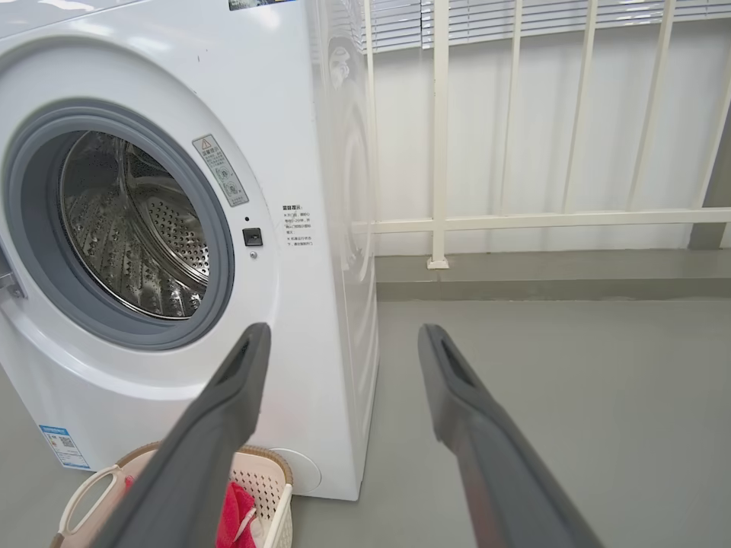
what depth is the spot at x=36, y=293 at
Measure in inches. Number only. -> 19.9
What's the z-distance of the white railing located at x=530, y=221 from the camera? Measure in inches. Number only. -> 47.5
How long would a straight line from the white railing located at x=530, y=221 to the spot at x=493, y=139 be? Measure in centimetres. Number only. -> 27.9
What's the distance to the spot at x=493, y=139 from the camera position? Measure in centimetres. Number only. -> 118.6
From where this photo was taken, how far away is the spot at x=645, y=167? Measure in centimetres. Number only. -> 117.4
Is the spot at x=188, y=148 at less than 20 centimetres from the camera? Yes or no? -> No
